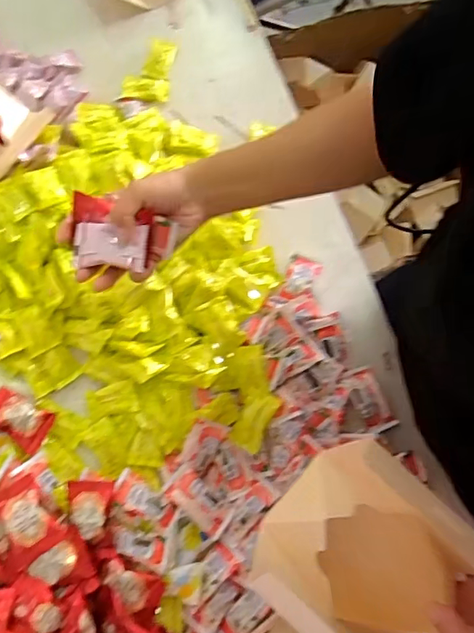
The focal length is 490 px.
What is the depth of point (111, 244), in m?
0.420
